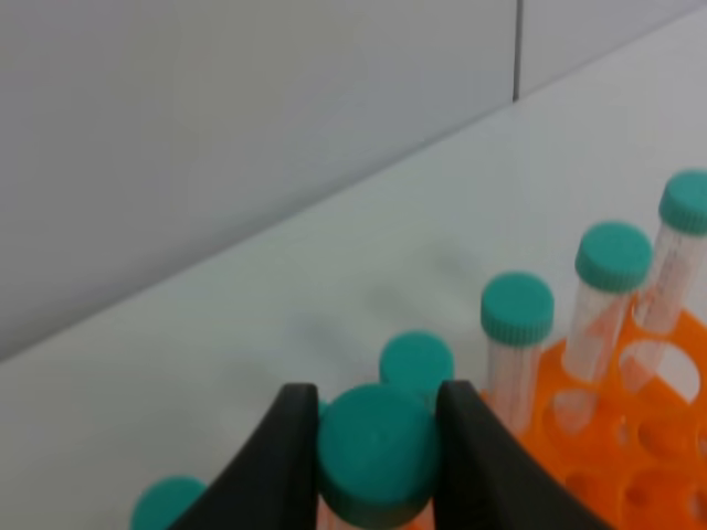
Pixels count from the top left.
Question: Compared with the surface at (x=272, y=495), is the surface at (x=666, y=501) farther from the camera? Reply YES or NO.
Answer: YES

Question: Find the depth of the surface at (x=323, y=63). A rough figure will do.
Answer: 35 cm

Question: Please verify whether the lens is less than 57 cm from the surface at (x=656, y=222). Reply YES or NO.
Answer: YES

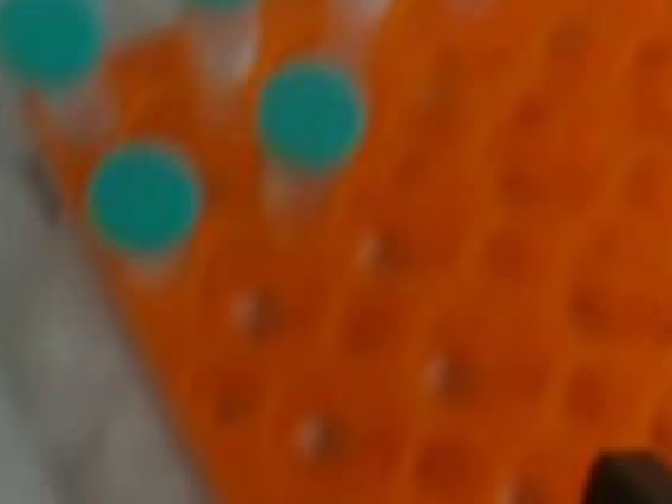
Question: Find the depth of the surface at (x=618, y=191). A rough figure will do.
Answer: 36 cm

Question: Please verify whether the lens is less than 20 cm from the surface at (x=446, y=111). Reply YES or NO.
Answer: NO

